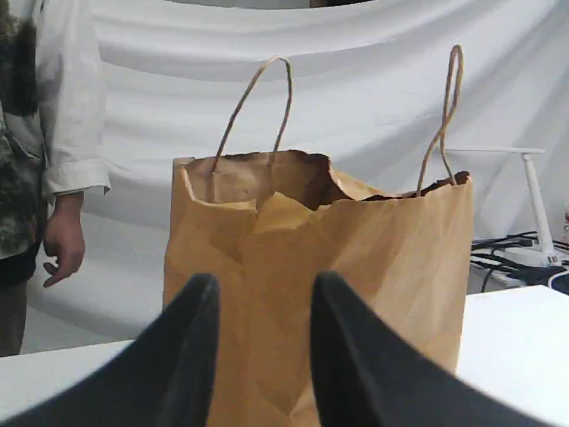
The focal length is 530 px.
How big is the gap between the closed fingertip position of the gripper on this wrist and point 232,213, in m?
0.24

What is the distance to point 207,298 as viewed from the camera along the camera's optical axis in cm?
10.3

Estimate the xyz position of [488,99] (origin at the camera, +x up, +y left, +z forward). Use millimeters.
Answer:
(332, -592, 1579)

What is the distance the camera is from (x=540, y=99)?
5.434 ft

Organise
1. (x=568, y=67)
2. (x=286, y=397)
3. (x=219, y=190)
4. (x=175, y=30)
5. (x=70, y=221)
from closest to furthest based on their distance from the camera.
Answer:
(x=286, y=397) → (x=219, y=190) → (x=70, y=221) → (x=175, y=30) → (x=568, y=67)

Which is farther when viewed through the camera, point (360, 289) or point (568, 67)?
point (568, 67)

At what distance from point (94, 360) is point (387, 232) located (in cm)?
45.1

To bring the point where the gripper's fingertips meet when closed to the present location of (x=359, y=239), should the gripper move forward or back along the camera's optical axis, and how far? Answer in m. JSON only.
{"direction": "forward", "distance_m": 0.190}

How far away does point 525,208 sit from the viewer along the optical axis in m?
1.75

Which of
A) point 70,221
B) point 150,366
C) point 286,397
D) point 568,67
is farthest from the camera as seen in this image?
point 568,67

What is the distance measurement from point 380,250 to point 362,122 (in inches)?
44.28

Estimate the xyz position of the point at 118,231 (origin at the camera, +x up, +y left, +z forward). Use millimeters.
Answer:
(-44, 407, 1296)

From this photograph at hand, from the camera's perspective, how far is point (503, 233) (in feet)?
5.74

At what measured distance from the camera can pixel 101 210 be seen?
1.26 meters

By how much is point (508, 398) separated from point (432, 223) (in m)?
0.36

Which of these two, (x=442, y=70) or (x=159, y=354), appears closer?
(x=159, y=354)

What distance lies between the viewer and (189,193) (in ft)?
1.22

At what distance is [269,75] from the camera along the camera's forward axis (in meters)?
1.32

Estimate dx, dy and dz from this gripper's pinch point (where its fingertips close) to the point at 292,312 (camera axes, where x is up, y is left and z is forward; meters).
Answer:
(-0.037, -0.009, 0.203)

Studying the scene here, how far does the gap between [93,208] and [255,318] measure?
100.7 centimetres

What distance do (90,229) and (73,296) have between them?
0.540 ft

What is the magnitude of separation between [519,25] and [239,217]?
1.45m

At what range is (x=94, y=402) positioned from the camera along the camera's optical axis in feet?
0.22

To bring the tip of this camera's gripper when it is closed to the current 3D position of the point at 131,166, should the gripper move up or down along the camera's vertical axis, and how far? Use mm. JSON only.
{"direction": "up", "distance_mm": 130}

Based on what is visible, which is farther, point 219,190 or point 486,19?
point 486,19

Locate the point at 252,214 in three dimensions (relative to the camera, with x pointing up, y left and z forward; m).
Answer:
(-0.001, 0.021, 0.351)

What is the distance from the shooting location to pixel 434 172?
160.0cm
